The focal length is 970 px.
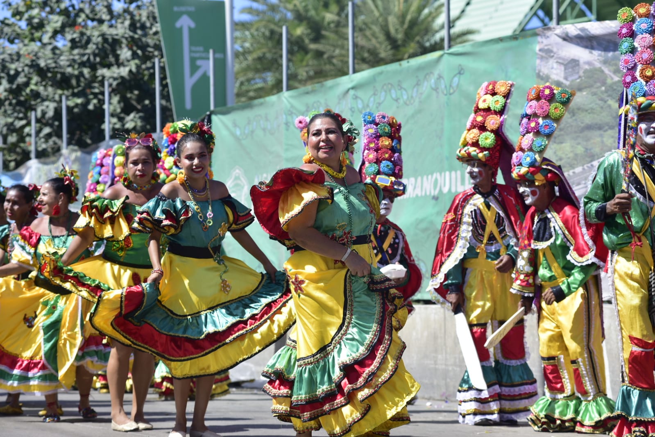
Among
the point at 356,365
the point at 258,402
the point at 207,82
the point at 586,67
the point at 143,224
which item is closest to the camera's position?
the point at 356,365

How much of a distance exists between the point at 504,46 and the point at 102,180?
497cm

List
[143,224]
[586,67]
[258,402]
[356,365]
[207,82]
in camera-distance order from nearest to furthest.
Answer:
1. [356,365]
2. [143,224]
3. [586,67]
4. [258,402]
5. [207,82]

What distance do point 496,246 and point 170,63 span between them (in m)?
8.12

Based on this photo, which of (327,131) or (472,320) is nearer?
(327,131)

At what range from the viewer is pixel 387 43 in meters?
24.2

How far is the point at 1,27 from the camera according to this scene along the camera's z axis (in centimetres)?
2392

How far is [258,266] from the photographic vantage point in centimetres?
1211

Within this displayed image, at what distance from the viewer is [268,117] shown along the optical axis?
12023 mm

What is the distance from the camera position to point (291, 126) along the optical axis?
11.5 metres

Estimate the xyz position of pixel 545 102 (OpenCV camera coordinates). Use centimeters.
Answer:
(165, -88, 736)

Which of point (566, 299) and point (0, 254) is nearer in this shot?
point (566, 299)

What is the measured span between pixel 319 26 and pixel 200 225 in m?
20.5

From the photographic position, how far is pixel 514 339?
795 cm

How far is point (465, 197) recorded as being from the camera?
8102mm

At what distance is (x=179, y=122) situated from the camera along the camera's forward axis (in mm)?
7246

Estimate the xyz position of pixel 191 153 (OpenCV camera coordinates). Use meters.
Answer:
(-0.95, -0.45, 6.77)

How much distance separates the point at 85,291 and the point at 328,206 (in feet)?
7.97

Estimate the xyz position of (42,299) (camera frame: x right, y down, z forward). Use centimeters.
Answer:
(-260, 74, 888)

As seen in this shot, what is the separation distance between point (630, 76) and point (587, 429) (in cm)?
257

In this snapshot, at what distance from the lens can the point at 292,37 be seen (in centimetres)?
2628

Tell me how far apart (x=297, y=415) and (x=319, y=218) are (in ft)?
3.73
